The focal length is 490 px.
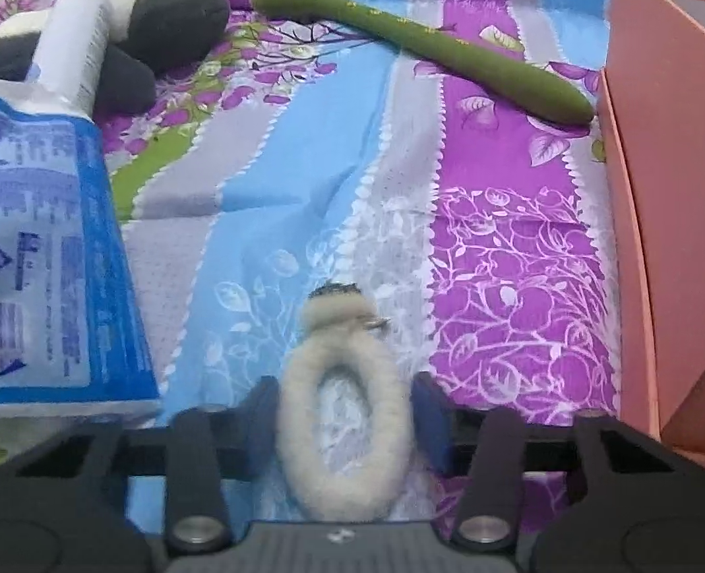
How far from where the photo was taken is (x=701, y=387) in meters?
0.095

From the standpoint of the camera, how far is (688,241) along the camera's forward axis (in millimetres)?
119

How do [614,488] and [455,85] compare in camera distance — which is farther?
[455,85]

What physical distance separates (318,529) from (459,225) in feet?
0.614

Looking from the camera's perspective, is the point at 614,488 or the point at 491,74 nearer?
the point at 614,488

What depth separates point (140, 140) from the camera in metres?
0.340

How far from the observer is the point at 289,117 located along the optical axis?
12.70 inches

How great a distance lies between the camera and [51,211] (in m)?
0.154

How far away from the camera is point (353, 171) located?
0.267m

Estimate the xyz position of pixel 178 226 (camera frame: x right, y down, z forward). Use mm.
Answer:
(-92, -32, 247)

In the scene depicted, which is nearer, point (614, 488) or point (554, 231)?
point (614, 488)

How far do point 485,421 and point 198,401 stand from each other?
11.0 cm

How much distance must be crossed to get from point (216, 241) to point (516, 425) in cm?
17.5

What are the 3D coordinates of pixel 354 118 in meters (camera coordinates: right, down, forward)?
(0.002, -0.112, 0.314)

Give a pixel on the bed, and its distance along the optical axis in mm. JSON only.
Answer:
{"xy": [500, 260], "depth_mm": 212}

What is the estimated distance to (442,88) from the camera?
13.28 inches

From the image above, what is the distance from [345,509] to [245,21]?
1.747 ft

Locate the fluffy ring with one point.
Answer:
(343, 424)

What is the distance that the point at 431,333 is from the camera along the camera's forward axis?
0.590 feet
